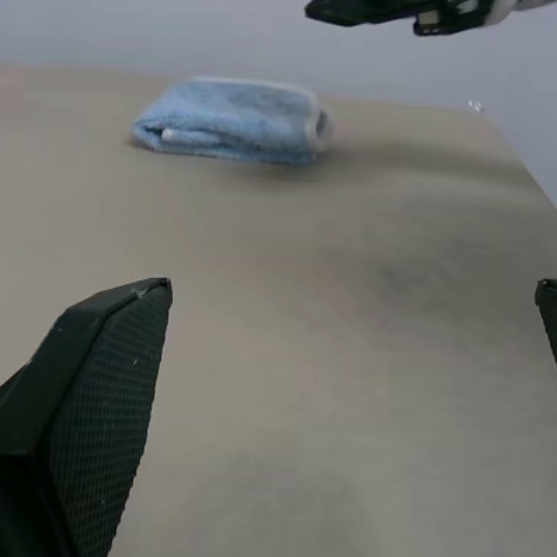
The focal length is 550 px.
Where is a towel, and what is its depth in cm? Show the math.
Pixel: (229, 122)
Edges: (144, 109), (330, 129)
Size in pixels = √((330 − 144)² + (129 − 109)²) = 187 px
Physical size ≈ 15.6 cm
Distance = focal length × physical size ÷ size in pixels = 550 × 15.6 ÷ 187 = 45.9 cm
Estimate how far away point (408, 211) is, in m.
0.402
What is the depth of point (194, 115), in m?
0.448
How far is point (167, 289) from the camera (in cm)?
10.4
